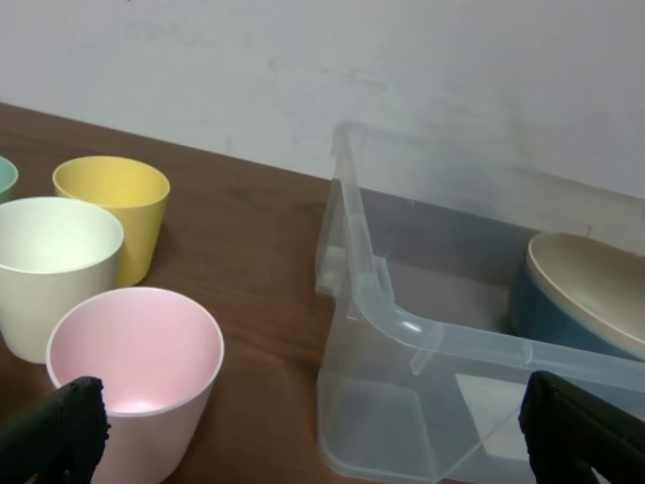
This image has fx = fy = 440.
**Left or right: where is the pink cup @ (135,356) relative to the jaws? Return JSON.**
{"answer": "left"}

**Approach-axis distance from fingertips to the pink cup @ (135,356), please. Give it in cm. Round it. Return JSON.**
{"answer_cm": 12}

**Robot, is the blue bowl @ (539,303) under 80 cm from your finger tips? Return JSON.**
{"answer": true}

